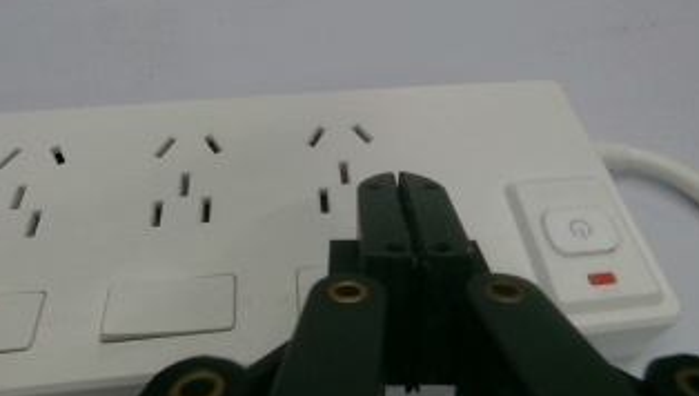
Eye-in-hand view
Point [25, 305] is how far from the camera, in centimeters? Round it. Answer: 11 cm from the camera.
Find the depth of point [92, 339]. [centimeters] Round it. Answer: It's roughly 11 cm from the lens.
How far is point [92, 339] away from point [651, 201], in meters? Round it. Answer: 0.17 m
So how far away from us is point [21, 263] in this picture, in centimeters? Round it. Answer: 12 cm.
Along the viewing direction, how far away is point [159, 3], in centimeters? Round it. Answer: Approximately 23 cm.
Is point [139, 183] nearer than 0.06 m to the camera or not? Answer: No
